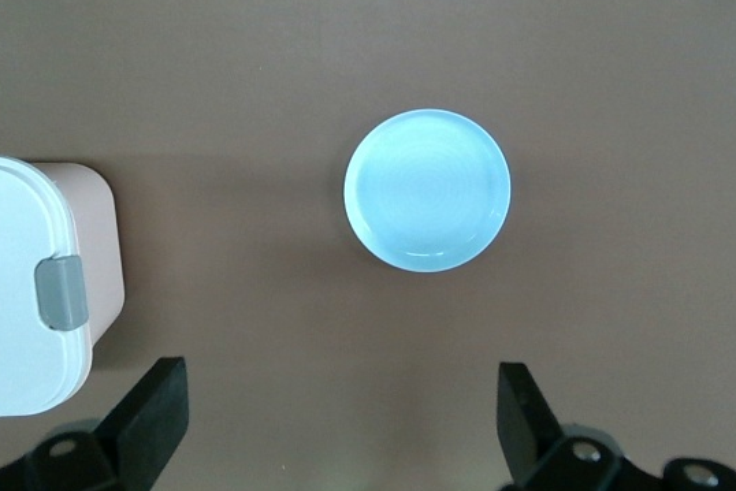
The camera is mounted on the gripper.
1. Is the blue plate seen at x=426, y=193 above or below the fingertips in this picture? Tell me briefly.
In the picture, the blue plate seen at x=426, y=193 is above the fingertips.
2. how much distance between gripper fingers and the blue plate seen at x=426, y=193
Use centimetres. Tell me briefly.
Around 44.1 centimeters, I'd say.
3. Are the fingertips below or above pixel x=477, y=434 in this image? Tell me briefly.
The fingertips appear above pixel x=477, y=434 in the image.
